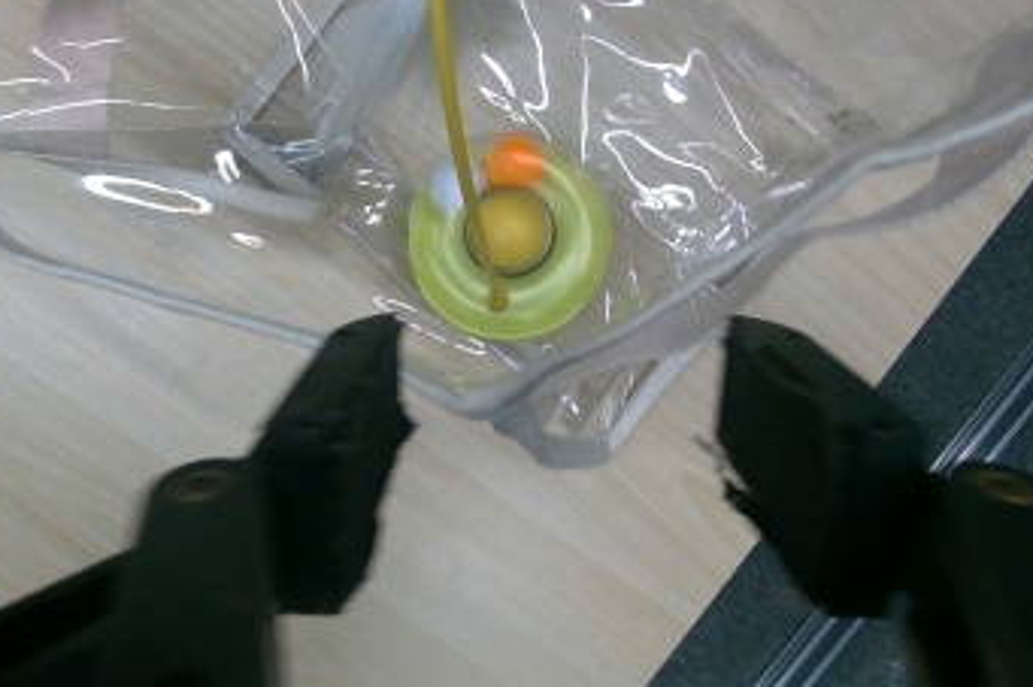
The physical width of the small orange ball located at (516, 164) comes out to 1.0 inches.
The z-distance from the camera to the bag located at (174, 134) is 12.0 inches.
